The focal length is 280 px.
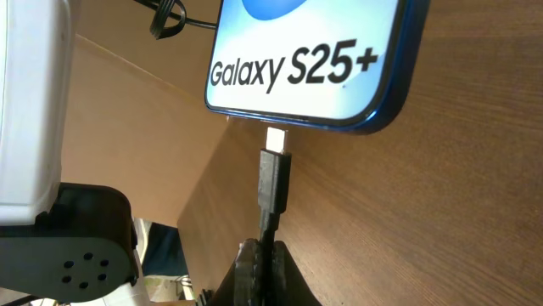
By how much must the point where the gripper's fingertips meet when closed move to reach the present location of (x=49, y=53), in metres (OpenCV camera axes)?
(-0.136, -0.096, 0.075)

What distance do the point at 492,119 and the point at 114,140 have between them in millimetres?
779

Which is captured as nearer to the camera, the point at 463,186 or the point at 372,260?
the point at 463,186

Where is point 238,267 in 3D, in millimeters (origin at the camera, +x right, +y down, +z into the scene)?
(-8, 30, 71)

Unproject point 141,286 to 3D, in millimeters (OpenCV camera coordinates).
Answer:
(-125, 131, 268)

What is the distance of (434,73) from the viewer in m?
0.37

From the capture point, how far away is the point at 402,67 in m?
0.05

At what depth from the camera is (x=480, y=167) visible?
11.13 inches

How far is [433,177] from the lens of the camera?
12.43 inches

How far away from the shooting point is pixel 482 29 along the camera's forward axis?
0.34 meters

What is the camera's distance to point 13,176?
179 millimetres

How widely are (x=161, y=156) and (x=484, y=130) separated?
28.94 inches

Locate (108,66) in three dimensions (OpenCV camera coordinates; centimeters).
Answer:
(-38.8, -20.5, 65.9)

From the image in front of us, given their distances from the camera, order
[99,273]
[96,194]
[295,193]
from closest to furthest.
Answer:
[99,273] → [96,194] → [295,193]

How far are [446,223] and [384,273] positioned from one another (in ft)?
0.29

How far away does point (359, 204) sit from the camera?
379 mm

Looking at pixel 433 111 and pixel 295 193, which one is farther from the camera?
pixel 295 193

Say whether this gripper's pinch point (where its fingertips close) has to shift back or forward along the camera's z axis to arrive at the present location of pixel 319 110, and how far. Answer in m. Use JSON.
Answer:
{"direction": "back", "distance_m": 0.036}

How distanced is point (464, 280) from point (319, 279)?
0.18 metres

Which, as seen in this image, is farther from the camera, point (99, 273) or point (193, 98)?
point (193, 98)

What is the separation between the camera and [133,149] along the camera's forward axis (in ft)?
2.47

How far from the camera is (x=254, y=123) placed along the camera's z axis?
713 mm

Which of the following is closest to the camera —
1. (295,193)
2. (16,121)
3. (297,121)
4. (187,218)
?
(297,121)

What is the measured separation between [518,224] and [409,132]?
0.15 m

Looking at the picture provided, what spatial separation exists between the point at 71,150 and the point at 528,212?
857 millimetres

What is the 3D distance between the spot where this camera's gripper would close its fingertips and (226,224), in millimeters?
561

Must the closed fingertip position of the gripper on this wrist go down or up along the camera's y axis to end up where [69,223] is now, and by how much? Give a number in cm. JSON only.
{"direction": "down", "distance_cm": 1.9}
